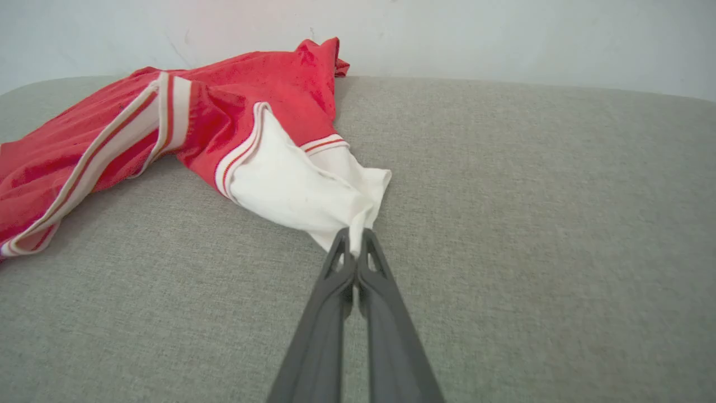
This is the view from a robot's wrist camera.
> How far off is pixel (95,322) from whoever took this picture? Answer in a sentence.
Pixel (95,322) sits 6.1in from the camera.
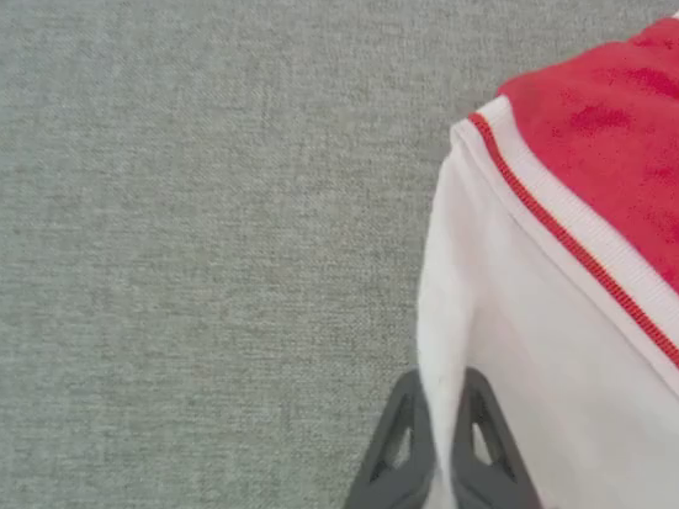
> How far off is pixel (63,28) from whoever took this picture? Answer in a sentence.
Pixel (63,28) sits 7.6in from the camera.
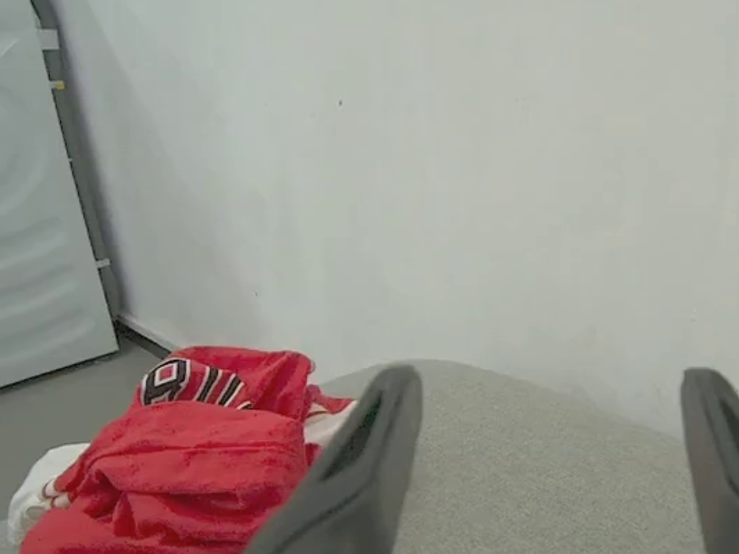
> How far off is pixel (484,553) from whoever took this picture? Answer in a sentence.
Pixel (484,553) sits 13.9in from the camera.
